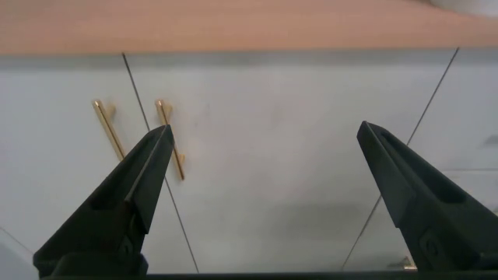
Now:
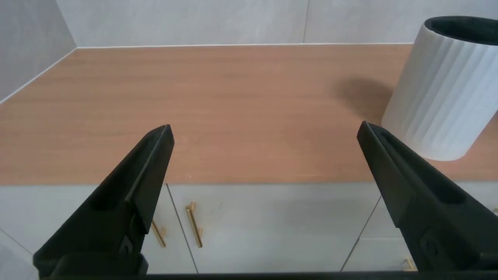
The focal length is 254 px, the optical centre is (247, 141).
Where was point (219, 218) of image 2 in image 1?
[205, 132]
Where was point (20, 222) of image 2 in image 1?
out of view
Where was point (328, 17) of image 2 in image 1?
out of view
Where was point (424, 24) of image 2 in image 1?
out of view
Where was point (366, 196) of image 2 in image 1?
[418, 86]
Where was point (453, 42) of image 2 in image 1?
out of view
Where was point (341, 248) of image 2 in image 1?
[371, 194]
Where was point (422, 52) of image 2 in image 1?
out of view
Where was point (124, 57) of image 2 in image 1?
out of view
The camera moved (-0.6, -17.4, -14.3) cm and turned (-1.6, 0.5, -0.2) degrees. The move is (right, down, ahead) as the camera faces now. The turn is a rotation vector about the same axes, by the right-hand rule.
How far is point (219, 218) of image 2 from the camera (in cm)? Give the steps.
Same point in image 1: (205, 132)
Lens distortion: small
Corrected for the turn = (205, 132) rotated by (1.6, -0.5, 0.2) degrees = (203, 125)
Disparity in y = 125 − 218 = -93 px
Pixels from centre = 125 − 141 = -16 px
Depth = (focal length × move down − pixels from centre × move ahead) ÷ disparity = (254 × (-17.4) − (-16) × (-14.3)) ÷ (-93) = (-4419.6 − 228.8) ÷ (-93) = -4648.4 ÷ (-93) = 50.0 cm
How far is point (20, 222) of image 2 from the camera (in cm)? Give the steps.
Same point in image 1: out of view, so can't triangulate
Depth ≈ 52.1 cm
